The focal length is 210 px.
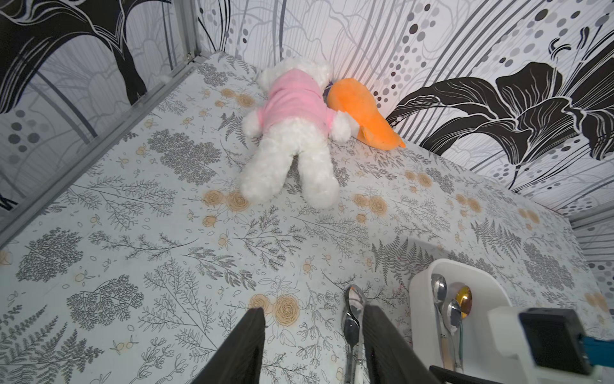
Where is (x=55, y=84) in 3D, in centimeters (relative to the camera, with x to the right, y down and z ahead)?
(-36.7, -14.7, 31.0)

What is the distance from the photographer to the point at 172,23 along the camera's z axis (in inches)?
18.46

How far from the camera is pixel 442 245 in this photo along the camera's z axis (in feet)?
1.494

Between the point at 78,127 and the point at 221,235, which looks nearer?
the point at 221,235

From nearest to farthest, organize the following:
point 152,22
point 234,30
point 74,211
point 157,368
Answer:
point 157,368
point 74,211
point 152,22
point 234,30

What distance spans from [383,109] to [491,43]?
0.732ft

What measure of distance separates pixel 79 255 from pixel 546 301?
33.02 inches

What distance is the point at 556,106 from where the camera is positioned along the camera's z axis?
0.462 metres

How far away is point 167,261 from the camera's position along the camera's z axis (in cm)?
29.9

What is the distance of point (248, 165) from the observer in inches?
13.93

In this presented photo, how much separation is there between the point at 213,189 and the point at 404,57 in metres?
0.460

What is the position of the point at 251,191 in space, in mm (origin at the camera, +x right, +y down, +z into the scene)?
(-95, -2, 347)

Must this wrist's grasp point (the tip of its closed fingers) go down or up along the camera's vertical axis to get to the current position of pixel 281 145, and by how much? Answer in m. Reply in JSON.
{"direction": "up", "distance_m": 0.127}

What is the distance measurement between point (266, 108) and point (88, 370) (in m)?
0.393

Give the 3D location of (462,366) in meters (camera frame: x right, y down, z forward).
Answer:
(0.240, 0.258, 0.343)

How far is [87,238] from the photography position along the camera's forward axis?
284mm

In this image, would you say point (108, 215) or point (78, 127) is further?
point (78, 127)

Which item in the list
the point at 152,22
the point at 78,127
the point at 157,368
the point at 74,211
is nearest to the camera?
the point at 157,368

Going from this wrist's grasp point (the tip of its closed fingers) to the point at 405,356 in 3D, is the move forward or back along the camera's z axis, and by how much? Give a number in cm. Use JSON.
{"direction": "back", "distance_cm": 3.1}

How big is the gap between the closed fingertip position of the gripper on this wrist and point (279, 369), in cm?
24.9

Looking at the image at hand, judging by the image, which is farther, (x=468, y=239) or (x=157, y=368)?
(x=468, y=239)

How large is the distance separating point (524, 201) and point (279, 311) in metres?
0.736

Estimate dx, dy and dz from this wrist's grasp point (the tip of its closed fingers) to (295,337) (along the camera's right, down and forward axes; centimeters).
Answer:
(-2.1, 13.8, 20.6)

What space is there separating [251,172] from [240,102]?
212mm

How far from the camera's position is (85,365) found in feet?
0.763

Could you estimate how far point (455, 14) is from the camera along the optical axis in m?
0.395

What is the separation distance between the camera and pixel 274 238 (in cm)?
35.7
